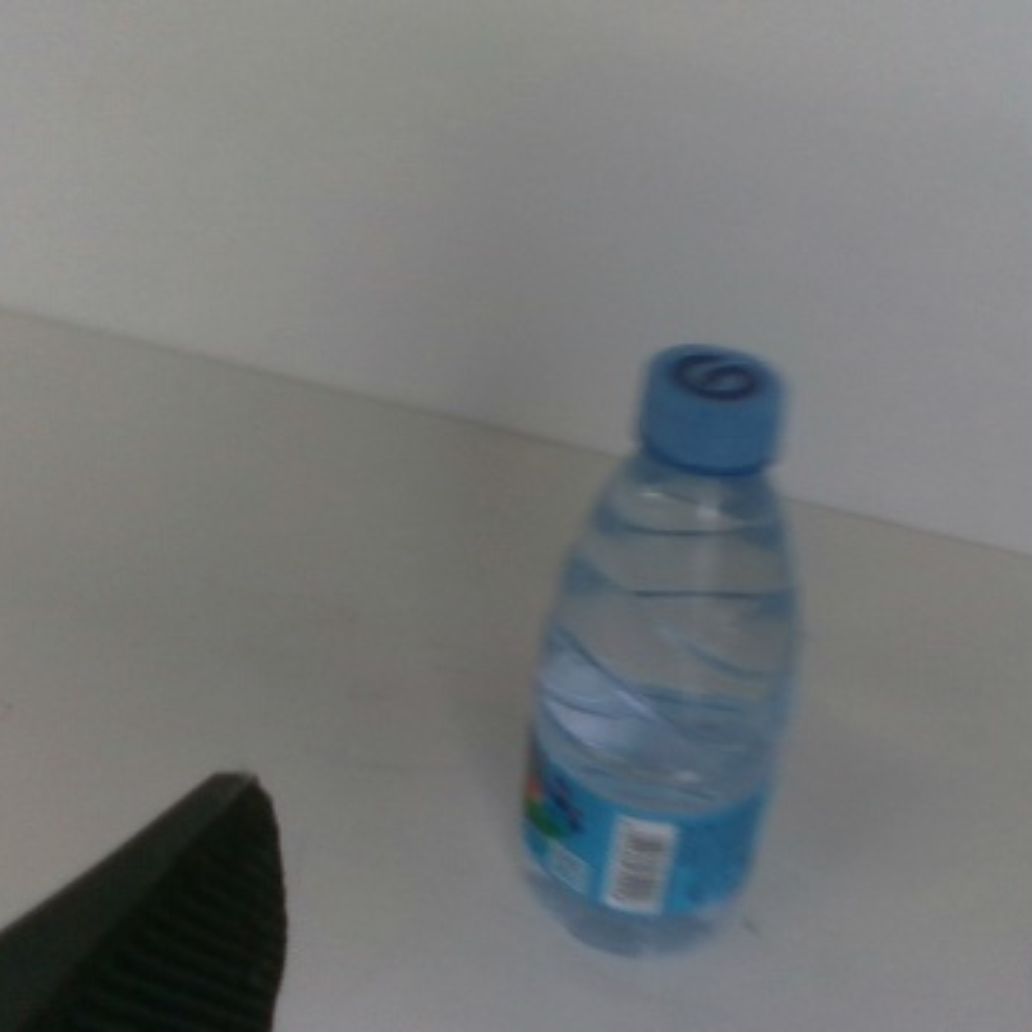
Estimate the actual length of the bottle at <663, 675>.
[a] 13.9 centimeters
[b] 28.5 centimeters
a
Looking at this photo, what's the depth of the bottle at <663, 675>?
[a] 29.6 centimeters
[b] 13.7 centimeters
a
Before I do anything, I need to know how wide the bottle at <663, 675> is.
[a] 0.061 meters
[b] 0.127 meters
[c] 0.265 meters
a
